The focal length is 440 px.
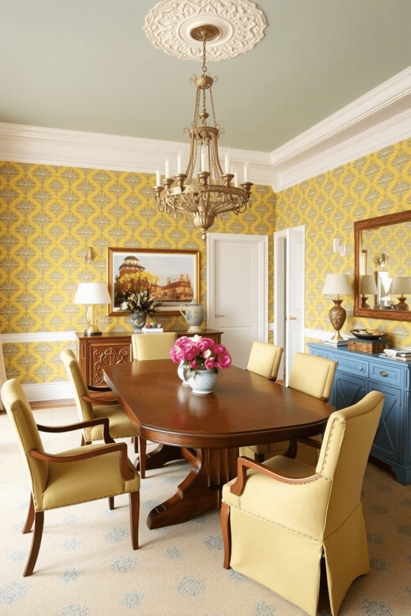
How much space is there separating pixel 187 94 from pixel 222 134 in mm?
1161

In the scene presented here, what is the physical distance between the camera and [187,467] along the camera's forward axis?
3.52m

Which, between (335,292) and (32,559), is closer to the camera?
(32,559)

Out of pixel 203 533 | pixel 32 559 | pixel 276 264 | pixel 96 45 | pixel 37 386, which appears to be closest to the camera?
pixel 32 559

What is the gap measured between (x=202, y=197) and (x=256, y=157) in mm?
3399

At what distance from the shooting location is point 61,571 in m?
2.24

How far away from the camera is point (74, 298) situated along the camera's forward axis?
17.9ft

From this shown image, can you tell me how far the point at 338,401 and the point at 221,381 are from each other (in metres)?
1.40

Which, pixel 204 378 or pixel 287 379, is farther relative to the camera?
pixel 287 379

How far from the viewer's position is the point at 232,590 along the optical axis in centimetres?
208

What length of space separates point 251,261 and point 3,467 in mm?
4138

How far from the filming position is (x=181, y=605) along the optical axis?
199 cm

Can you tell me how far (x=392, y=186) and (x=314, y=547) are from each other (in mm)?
3456

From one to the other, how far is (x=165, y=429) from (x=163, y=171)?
4.22 metres

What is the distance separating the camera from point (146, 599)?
2023 millimetres

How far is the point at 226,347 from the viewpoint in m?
6.30

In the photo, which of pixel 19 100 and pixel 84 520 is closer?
pixel 84 520

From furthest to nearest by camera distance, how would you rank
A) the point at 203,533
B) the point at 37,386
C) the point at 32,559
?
1. the point at 37,386
2. the point at 203,533
3. the point at 32,559

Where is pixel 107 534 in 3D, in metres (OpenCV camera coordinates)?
(-0.57, 1.32, 2.57)

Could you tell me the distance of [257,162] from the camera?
5.89 meters

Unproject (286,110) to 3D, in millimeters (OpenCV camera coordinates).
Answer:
(820, -1988, 4434)

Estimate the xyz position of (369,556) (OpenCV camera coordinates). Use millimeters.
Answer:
(887, 1347, 2385)

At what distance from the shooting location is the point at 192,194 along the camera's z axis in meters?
2.77
